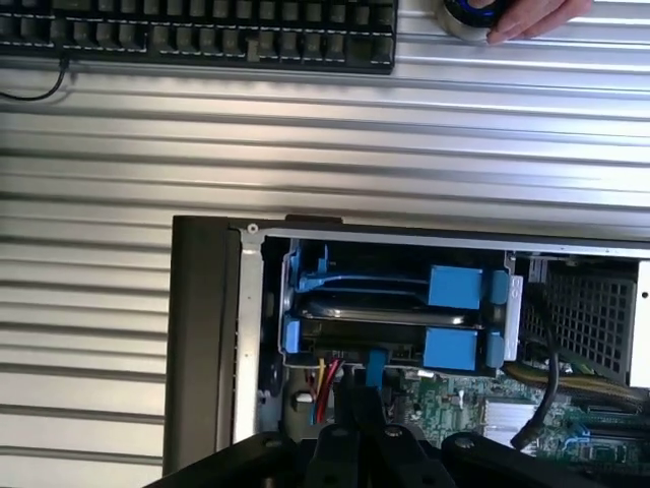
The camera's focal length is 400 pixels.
Query: What's the range from the camera to the spot at pixel (512, 218)? Measure in cm. Roughly is fine.
Result: 37 cm
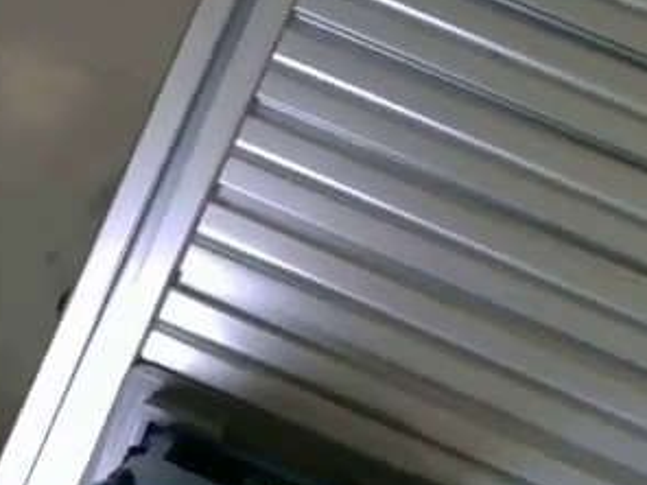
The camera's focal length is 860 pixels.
Query: What's the range from the camera to the spot at pixel (16, 77)? Measure in cm. Roughly is fine.
Result: 121 cm
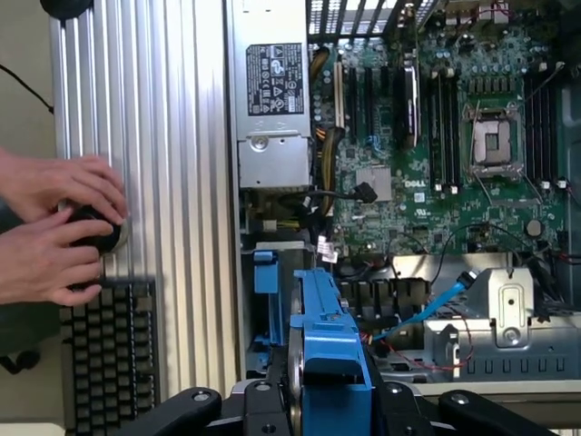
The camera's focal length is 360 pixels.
Query: What's the range from the camera to the blue carrier at (331, 355)? Measure in cm. Roughly is fine.
Result: 10 cm
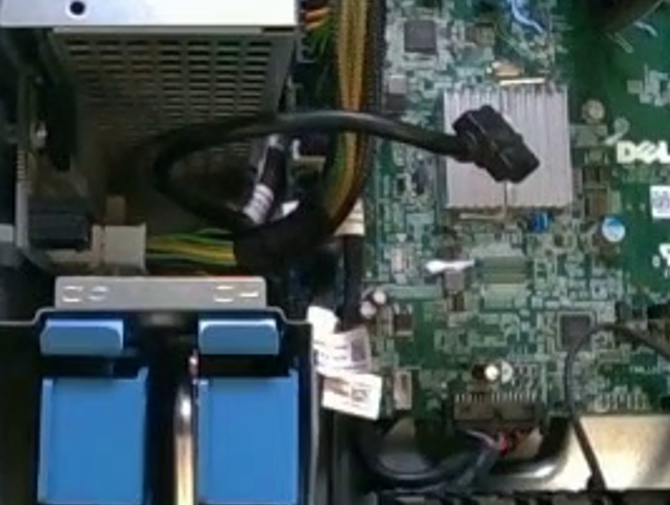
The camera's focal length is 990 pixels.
Query: What's the range from the camera to the spot at pixel (181, 433)? Measure in cm. Roughly is fine.
Result: 21 cm
